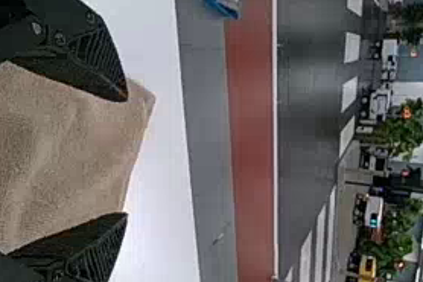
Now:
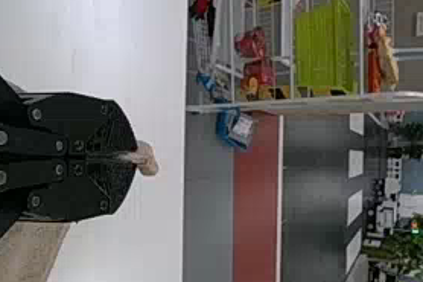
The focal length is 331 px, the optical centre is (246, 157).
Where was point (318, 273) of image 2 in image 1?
[313, 156]
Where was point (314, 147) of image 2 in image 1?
[309, 25]
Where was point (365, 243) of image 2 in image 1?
[358, 129]
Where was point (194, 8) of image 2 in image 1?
out of view
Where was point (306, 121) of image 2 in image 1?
out of view
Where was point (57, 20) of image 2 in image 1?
out of view
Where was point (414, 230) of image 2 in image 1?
[406, 116]
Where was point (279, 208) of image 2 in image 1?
[274, 89]
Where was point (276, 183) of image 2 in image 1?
[270, 62]
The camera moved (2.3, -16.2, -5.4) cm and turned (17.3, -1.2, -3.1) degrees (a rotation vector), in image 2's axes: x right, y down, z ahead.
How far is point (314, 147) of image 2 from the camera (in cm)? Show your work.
In image 1: (309, 25)
Lens distortion: small
Without the rotation = (309, 25) rotated by (-17.3, 1.2, 3.1) degrees = (316, 134)
Shift in y = 134 - 147 = -13 px
Pixels from centre = 134 - 157 = -23 px
Depth = (focal length × move down - pixels from centre × move ahead) / shift = (331 × (-16.2) - (-23) × (-5.4)) / (-13) = (-5362.2 - 124.2) / (-13) = -5486.4 / (-13) = 422.0 cm
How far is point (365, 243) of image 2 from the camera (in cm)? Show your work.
In image 1: (358, 129)
Lens distortion: small
Without the rotation = (358, 129) rotated by (-17.3, 1.2, 3.1) degrees = (367, 237)
Shift in y = 237 - 243 = -6 px, too small to triangulate
Estimated depth ≈ 840.9 cm
